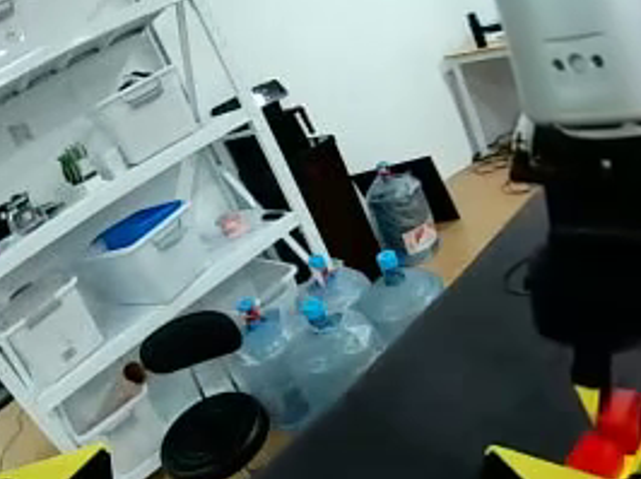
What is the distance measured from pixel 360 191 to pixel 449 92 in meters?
0.926

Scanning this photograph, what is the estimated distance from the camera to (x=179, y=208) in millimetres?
1564

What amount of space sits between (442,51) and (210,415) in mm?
2364

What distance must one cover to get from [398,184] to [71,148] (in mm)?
1352

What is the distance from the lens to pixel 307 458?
513 mm

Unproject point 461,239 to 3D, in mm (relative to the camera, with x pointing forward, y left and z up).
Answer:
(2299, -655, 4)

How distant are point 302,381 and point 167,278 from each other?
526 mm

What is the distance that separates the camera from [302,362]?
138.9 centimetres

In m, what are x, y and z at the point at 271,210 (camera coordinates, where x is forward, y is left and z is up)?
(1.908, 0.185, 0.109)

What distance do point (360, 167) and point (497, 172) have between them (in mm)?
863

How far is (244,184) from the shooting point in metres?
2.132

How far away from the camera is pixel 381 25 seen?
8.163 ft

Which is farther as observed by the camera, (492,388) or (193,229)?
(193,229)

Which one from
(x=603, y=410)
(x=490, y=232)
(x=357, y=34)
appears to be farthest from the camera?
(x=357, y=34)

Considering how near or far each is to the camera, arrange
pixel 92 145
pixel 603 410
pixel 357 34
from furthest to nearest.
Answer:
pixel 357 34
pixel 92 145
pixel 603 410

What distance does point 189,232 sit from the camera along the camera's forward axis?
5.166 feet

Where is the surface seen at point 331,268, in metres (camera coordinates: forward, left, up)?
(1.703, -0.037, -0.097)

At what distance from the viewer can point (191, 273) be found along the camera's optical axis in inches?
62.72

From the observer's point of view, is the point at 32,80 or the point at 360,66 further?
the point at 360,66

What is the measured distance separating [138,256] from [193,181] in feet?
2.139

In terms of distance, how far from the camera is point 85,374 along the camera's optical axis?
1.373m

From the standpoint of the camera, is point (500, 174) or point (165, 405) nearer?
point (165, 405)

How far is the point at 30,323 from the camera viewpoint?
1.278 m
